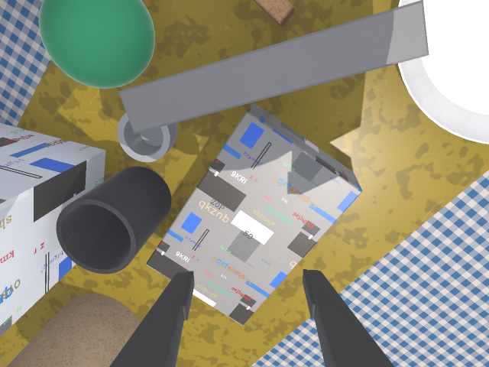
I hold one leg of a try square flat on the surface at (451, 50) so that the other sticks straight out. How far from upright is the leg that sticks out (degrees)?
0
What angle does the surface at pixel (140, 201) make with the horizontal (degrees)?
89
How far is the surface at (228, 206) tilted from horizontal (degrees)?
0
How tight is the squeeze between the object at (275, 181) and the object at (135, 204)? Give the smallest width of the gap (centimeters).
0.7
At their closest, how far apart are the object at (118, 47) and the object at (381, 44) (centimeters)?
1.5
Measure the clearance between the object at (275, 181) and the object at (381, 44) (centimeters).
0.8
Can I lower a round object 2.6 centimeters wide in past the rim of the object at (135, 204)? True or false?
true
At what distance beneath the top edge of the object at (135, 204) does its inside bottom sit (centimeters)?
5.4
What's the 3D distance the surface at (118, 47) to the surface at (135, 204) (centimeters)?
8.4
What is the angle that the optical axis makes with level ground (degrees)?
68
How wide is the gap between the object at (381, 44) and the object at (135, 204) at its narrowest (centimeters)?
5.4
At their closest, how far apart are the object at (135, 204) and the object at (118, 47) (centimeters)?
5.5
